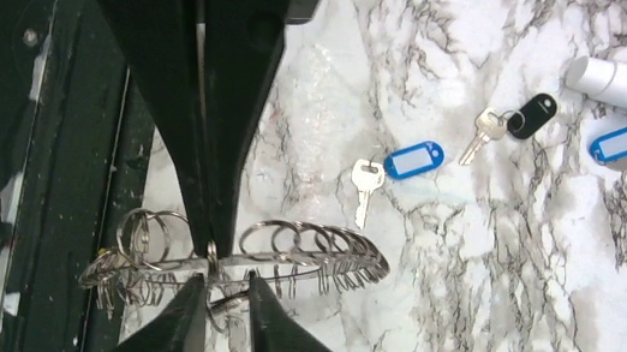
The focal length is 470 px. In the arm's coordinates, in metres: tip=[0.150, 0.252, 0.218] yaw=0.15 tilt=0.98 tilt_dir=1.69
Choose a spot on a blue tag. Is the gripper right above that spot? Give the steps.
Blue tag: pixel (424, 156)
Spot straight below the gripper: (224, 282)
Gap right in the picture ~ 0.156 m
Gap up in the picture ~ 0.097 m
Picture right, in the arm's axes = (cos(yaw), sin(yaw)) = (cos(0.15), sin(0.15)) = (0.989, 0.149)
Picture up, in the arm's axes = (-sin(yaw), cos(yaw)) = (-0.149, 0.989)
Move = gap right * picture right + gap up * picture up = 0.156 * (0.989, 0.149) + 0.097 * (-0.149, 0.989) = (0.140, 0.119) m
Target = tip + move = (0.150, 0.252) + (0.140, 0.119) = (0.290, 0.371) m
Length of the move = sqrt(0.140**2 + 0.119**2) = 0.184 m
Lined up (within 0.02 m)? 0.184 >= 0.02, so no
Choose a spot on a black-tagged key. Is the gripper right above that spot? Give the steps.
Black-tagged key: pixel (538, 111)
Spot straight below the gripper: (224, 282)
Gap right in the picture ~ 0.252 m
Gap up in the picture ~ 0.135 m
Picture right, in the arm's axes = (cos(yaw), sin(yaw)) = (cos(0.15), sin(0.15)) = (0.989, 0.149)
Picture up, in the arm's axes = (-sin(yaw), cos(yaw)) = (-0.149, 0.989)
Move = gap right * picture right + gap up * picture up = 0.252 * (0.989, 0.149) + 0.135 * (-0.149, 0.989) = (0.229, 0.171) m
Target = tip + move = (0.150, 0.252) + (0.229, 0.171) = (0.379, 0.423) m
Length of the move = sqrt(0.229**2 + 0.171**2) = 0.286 m
Lined up (within 0.02 m)? 0.286 >= 0.02, so no
